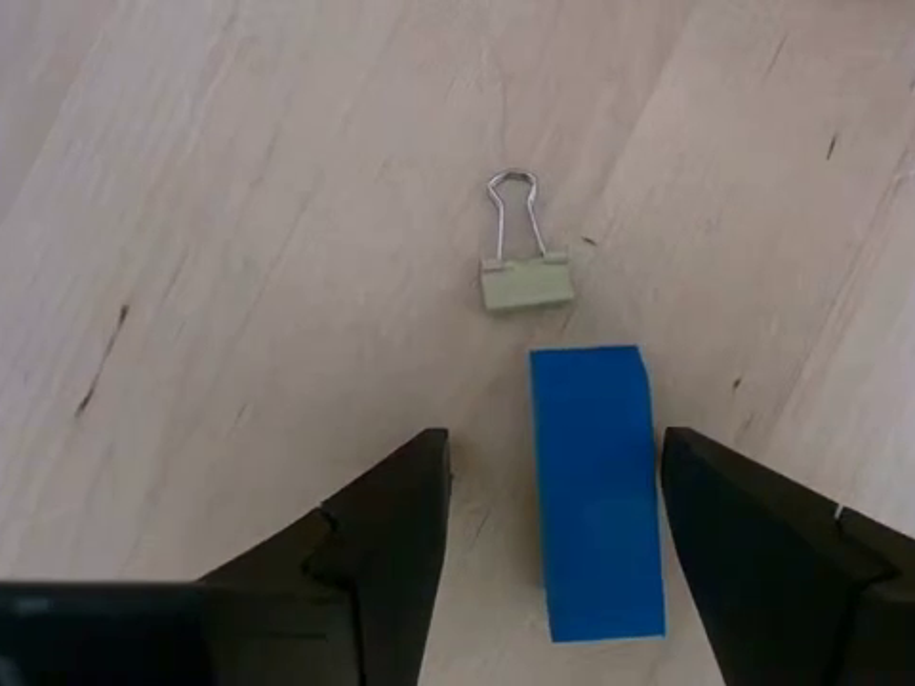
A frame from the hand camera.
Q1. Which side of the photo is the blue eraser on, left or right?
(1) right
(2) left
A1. (1) right

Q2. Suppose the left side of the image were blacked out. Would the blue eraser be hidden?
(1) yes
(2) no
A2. (2) no

